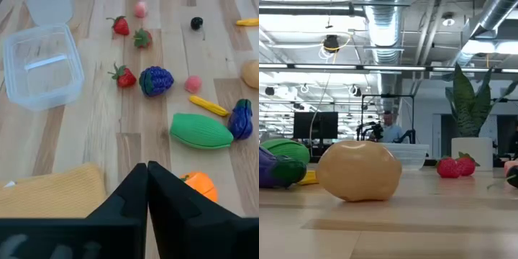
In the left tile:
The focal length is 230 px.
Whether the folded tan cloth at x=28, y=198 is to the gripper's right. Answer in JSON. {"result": false}
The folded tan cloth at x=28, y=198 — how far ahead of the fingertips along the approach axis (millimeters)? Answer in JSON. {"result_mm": 148}
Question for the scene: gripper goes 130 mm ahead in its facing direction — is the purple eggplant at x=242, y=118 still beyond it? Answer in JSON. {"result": true}
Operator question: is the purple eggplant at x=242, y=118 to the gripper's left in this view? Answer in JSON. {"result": false}
